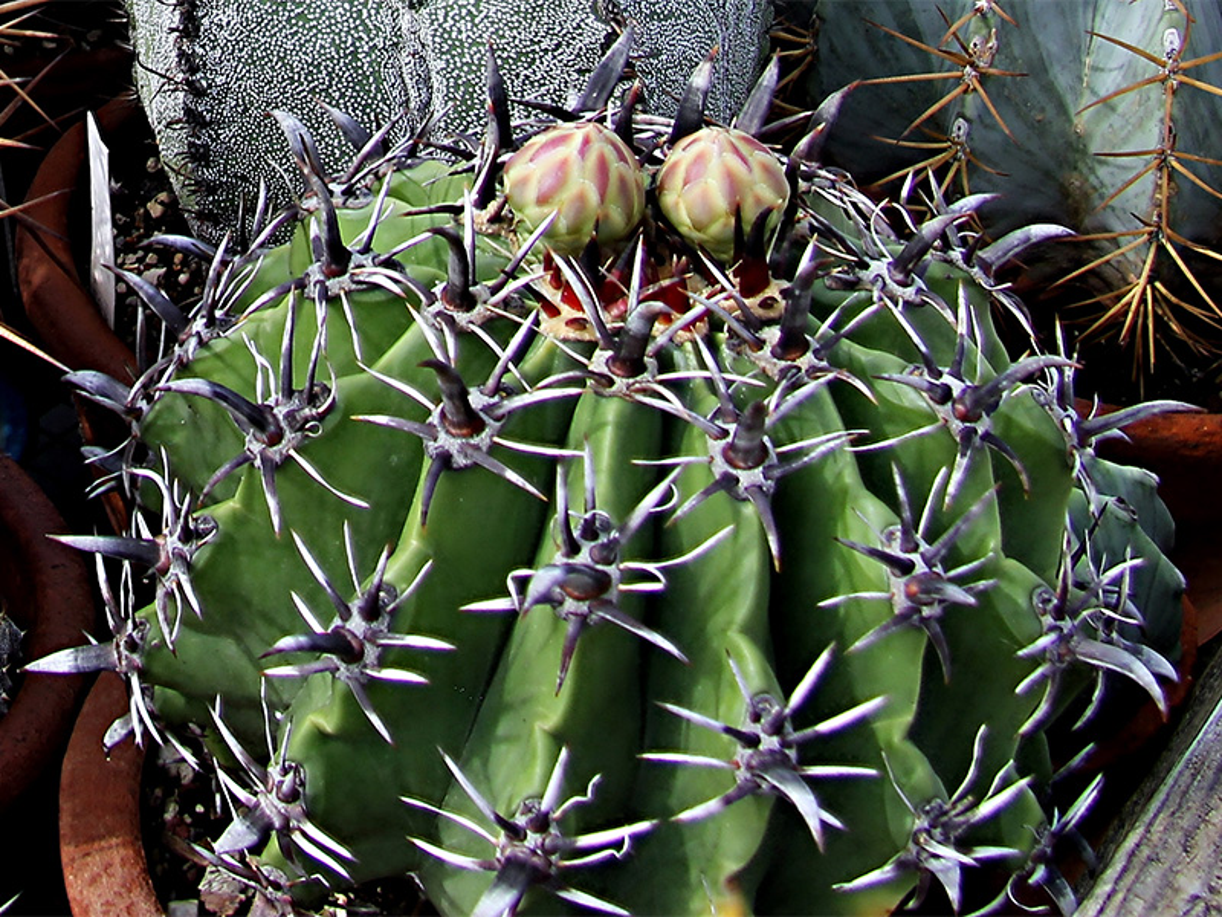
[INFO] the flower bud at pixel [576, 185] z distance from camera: 35cm.
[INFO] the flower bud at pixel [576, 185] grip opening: 3cm.
